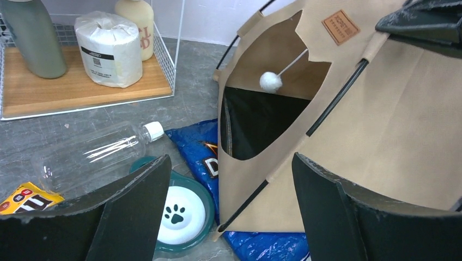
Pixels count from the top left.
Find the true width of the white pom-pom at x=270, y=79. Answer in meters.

~0.04m

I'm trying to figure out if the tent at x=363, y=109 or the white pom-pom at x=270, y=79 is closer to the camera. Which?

the tent

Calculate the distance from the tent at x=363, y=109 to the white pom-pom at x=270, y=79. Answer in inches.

~8in

